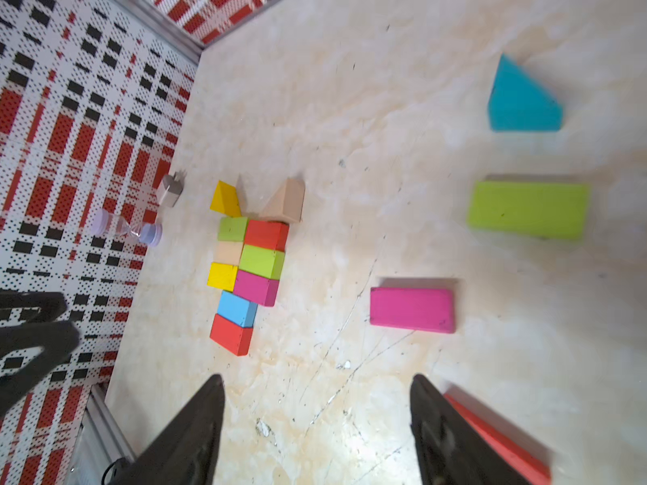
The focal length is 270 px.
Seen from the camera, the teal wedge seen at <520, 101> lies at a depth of 17.9 cm.
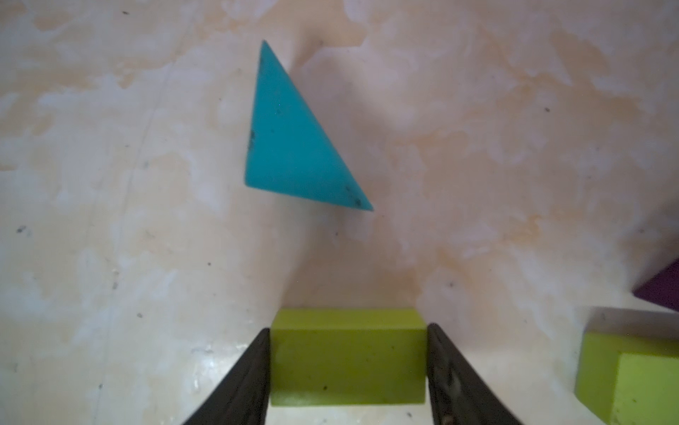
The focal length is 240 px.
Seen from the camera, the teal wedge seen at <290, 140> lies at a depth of 7.2 cm.
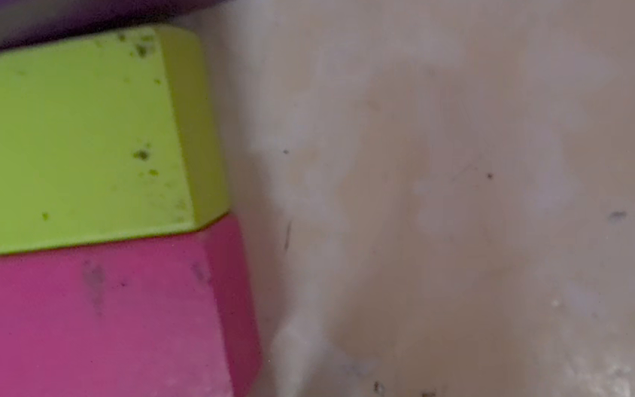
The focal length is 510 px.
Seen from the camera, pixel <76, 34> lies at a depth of 8.6 cm.
